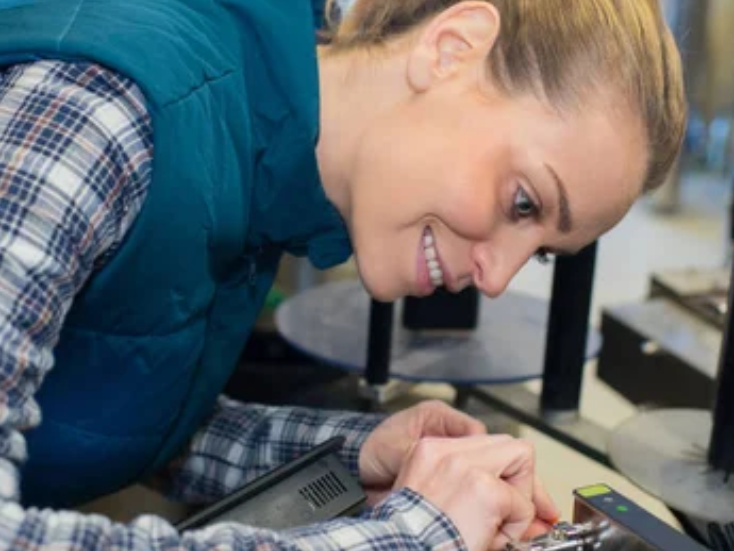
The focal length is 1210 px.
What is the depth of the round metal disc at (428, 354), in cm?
127.5
